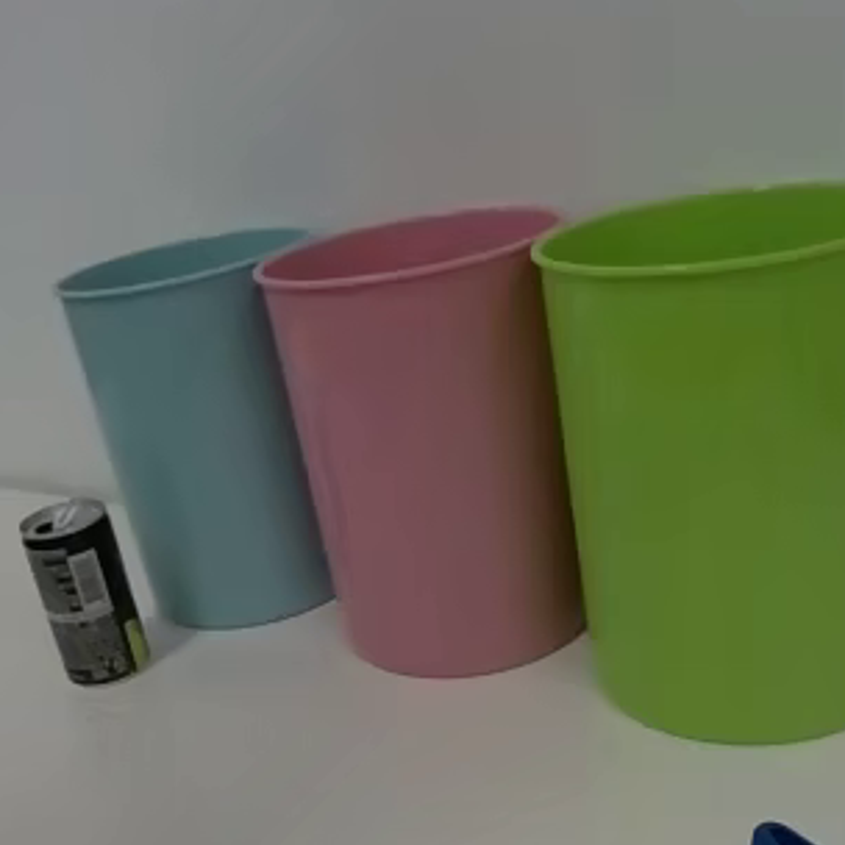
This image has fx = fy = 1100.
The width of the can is five centimetres.
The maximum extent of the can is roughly eleven centimetres.
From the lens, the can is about sixty-four centimetres away.
